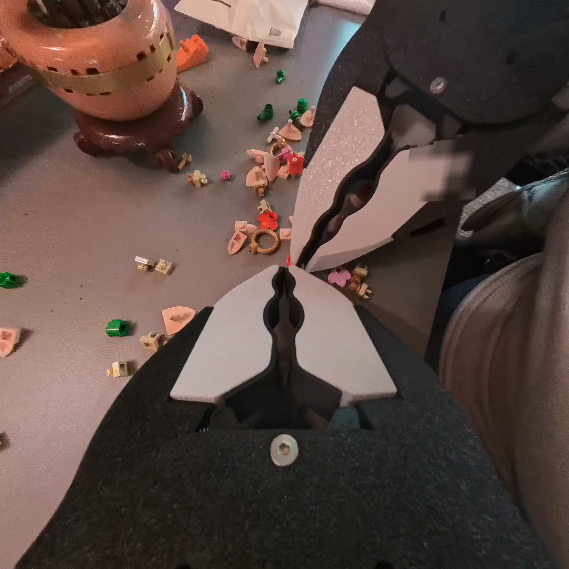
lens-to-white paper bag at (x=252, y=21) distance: 0.222 m
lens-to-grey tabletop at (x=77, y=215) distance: 0.164 m
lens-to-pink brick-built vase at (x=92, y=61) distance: 0.116 m
